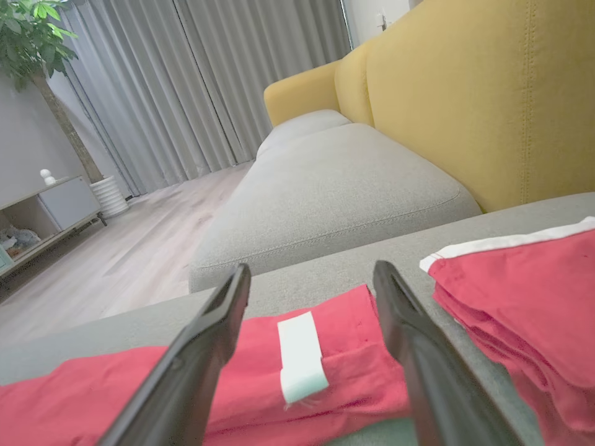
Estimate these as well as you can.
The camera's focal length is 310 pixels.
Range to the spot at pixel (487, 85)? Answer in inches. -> ~18.4 inches
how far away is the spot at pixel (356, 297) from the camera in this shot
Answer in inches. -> ~9.1 inches
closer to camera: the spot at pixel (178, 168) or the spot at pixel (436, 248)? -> the spot at pixel (436, 248)
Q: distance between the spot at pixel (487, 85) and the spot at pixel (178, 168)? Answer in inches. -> ~146.2 inches
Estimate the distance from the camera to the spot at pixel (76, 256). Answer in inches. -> ~87.9 inches
